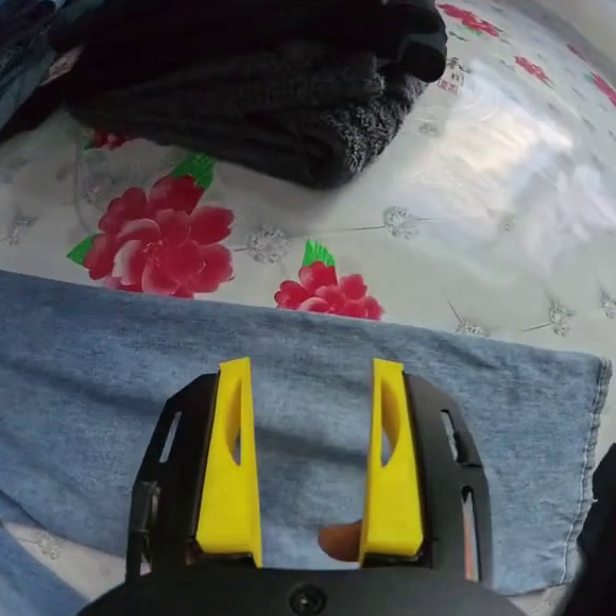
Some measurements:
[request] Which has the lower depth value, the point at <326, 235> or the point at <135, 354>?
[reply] That would be the point at <135, 354>.
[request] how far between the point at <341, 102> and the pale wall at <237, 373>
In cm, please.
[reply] I don't see any pale wall in this image.
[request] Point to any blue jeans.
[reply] <103, 380>
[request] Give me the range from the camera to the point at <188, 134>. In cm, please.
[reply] Maybe 24.9 centimetres.
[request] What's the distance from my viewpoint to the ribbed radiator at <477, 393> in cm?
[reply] I can't see the ribbed radiator here.
